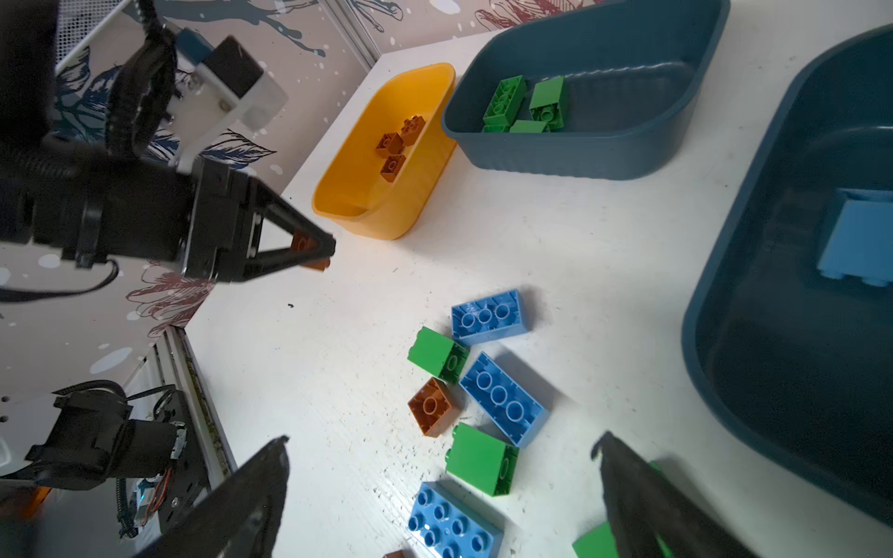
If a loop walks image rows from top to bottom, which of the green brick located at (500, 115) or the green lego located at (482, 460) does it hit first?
The green brick

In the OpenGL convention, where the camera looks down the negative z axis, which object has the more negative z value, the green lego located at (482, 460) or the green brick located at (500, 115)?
The green brick

